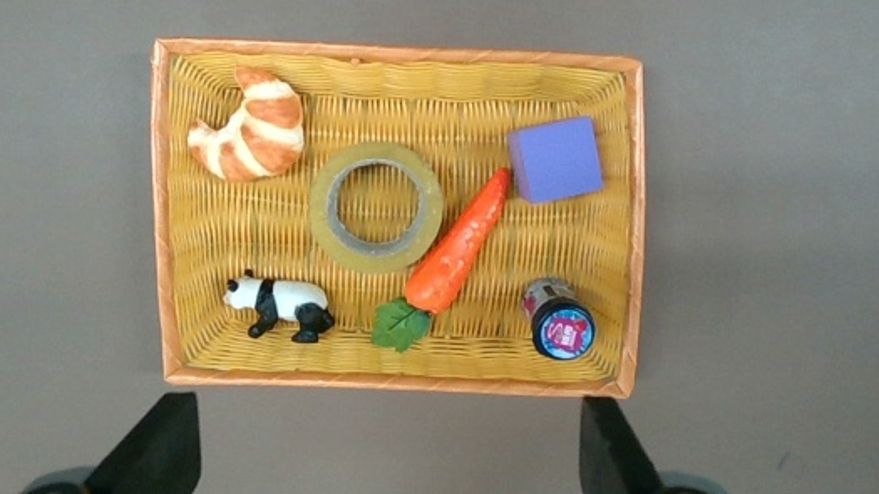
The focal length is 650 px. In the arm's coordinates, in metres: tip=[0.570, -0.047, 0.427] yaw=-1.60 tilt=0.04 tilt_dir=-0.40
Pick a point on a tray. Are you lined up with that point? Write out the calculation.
Tray: at (394, 51)
Going straight down, the gripper lands at: (412, 242)
Error right in the picture ≈ -0.011 m
Error up in the picture ≈ 0.155 m
Picture right, in the arm's axes = (cos(yaw), sin(yaw)) = (cos(-1.60), sin(-1.60)) = (-0.029, -1.000)
Picture up, in the arm's axes = (-sin(yaw), cos(yaw)) = (1.000, -0.029)
Move = error right * picture right + error up * picture up = -0.011 * (-0.029, -1.000) + 0.155 * (1.000, -0.029) = (0.155, 0.007) m
New position = tip + move = (0.570, -0.047) + (0.155, 0.007) = (0.725, -0.040) m
Distance to move = sqrt(0.155^2 + 0.007^2) = 0.155 m
Lined up (within 0.02 m)? 0.155 >= 0.02, so no
